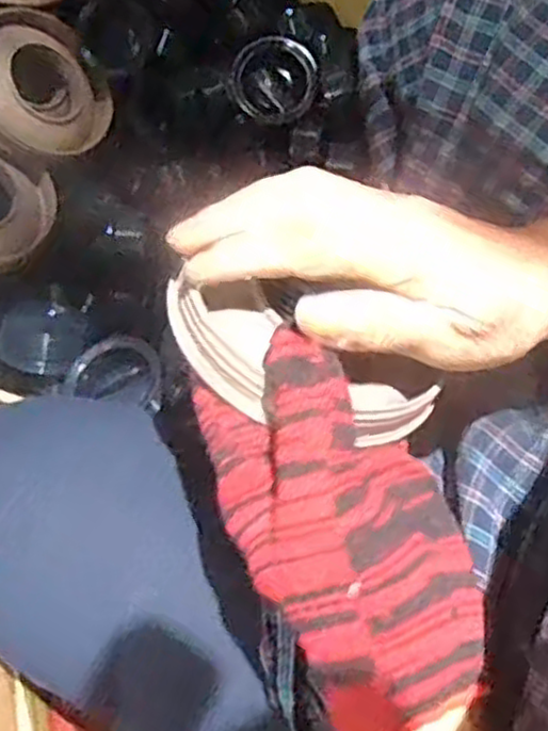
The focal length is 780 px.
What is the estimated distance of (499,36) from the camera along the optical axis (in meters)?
0.42

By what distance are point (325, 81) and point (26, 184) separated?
0.26 meters

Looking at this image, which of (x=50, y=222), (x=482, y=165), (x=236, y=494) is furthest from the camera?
(x=50, y=222)

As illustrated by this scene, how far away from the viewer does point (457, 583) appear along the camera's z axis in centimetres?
27.8

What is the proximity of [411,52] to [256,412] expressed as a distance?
0.917 ft

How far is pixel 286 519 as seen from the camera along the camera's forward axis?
26.2 cm

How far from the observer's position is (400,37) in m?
0.47

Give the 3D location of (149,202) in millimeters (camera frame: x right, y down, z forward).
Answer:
(-102, -135, 640)

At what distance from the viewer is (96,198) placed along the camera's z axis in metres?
0.66

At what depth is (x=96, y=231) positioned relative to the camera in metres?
0.65

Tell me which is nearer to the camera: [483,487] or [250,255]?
[250,255]

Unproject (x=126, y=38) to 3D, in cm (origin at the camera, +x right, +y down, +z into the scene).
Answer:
(-12.9, -28.6, 66.6)

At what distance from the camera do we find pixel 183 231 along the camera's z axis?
31.4 centimetres

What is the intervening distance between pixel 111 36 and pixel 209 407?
19.37 inches

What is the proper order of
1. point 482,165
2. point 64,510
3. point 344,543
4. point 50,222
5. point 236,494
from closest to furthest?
point 344,543, point 236,494, point 64,510, point 482,165, point 50,222

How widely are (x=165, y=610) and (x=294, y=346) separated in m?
0.14

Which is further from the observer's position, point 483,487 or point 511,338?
point 483,487

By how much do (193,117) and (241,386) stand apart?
1.329 feet

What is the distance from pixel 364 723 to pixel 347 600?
0.04 m

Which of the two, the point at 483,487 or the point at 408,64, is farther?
the point at 408,64

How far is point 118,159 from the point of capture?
0.66 m

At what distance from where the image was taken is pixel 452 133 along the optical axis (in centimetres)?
43.8

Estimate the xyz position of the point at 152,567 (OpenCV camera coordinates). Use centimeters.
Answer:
(-5.3, 8.9, 36.3)
